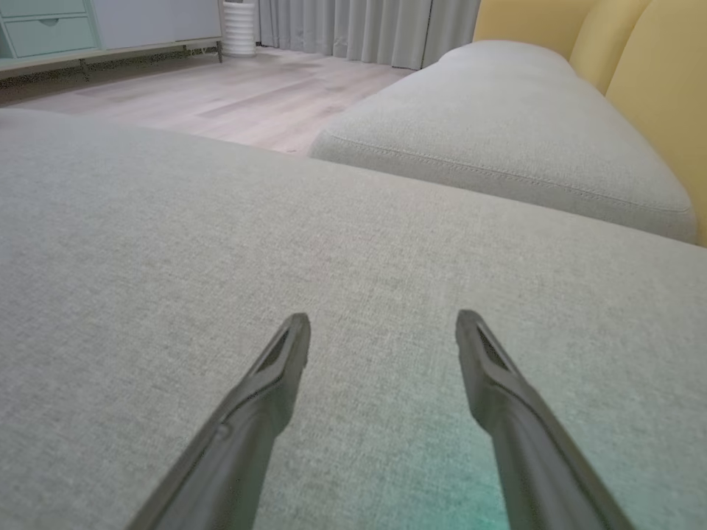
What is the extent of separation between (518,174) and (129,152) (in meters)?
0.421

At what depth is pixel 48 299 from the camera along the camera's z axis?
0.513ft

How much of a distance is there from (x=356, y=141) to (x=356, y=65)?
3175 mm

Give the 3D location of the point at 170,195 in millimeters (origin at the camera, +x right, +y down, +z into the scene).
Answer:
(-114, -43, 237)

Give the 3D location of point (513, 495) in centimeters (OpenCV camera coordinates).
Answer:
(3.0, 4.3, 6.2)

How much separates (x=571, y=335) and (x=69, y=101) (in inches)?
90.46

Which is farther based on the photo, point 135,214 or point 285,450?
point 135,214

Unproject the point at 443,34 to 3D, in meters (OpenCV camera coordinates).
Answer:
(0.769, -1.957, 3.162)

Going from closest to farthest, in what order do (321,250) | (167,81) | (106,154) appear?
1. (321,250)
2. (106,154)
3. (167,81)

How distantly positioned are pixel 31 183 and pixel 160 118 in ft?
5.404

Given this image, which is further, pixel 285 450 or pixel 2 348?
pixel 2 348

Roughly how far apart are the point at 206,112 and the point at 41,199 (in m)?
1.743

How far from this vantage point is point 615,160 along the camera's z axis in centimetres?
48.2

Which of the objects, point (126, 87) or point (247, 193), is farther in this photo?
point (126, 87)

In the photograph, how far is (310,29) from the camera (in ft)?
11.546

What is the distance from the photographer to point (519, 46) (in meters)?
1.957

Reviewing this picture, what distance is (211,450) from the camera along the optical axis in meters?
0.065

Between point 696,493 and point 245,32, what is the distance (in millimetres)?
3622

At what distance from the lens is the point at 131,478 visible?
10.1 centimetres

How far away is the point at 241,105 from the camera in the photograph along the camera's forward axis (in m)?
1.897

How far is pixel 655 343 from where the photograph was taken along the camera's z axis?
15.2 cm

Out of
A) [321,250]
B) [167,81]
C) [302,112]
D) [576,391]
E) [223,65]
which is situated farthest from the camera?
[223,65]

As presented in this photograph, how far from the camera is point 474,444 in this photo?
0.111m
